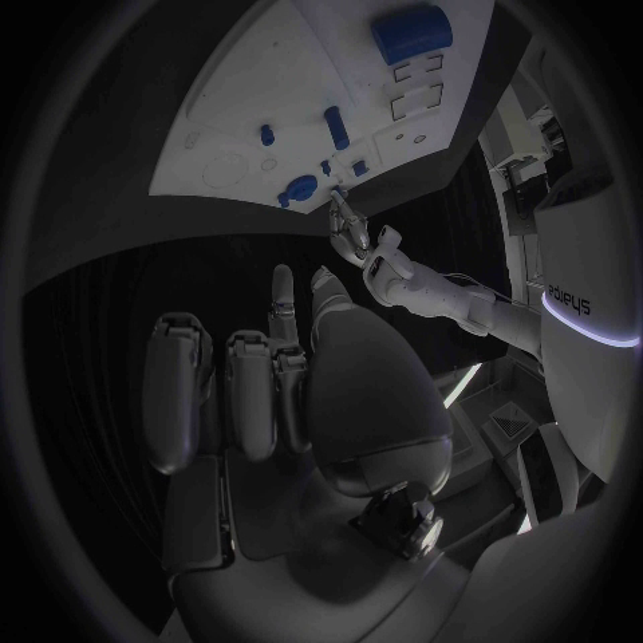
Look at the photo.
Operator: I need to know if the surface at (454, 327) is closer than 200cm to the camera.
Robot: Yes.
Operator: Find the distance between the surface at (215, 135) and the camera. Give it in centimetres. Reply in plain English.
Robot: The surface at (215, 135) lies at roughly 13.1cm from the camera.
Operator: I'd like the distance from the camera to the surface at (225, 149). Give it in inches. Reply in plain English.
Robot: The estimated depth of the surface at (225, 149) from the camera is 6.1in.
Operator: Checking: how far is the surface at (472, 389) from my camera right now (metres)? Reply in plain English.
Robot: Relative to the camera, the surface at (472, 389) sits at a depth of 2.008m.
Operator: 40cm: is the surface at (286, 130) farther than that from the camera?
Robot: No.
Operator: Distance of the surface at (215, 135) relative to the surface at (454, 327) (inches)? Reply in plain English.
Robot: Taking depth into account, the surface at (454, 327) and the surface at (215, 135) are 59.0in apart.
